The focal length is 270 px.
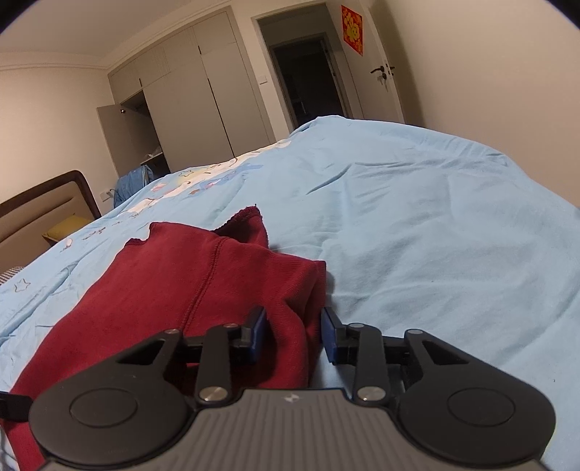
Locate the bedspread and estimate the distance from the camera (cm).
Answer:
(435,225), 18.1 cm

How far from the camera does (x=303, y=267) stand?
0.497 ft

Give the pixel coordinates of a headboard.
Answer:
(39, 210)

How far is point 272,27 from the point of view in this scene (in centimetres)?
259.5

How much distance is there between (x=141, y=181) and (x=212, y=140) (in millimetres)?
891

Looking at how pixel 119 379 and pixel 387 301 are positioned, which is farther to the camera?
pixel 387 301

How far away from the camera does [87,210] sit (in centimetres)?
182.0

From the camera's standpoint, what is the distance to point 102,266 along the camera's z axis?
1.395ft

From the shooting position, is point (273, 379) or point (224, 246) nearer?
point (273, 379)

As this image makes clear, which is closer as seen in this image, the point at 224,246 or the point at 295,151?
the point at 224,246

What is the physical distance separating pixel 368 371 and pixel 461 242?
128mm

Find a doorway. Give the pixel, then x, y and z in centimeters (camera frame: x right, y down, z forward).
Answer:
[308,79], at (24.5, -264.0, 362.2)

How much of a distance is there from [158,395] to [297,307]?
9.1 cm

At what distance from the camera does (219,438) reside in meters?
0.043

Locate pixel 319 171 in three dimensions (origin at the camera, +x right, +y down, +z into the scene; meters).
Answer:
(0.046, -0.134, 0.458)

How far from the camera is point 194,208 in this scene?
0.534m

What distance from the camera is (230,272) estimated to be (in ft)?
0.524

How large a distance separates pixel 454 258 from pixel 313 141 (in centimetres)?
74.8

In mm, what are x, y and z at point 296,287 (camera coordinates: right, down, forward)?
(2, 21, 140)

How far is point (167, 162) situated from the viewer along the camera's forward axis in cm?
282.4
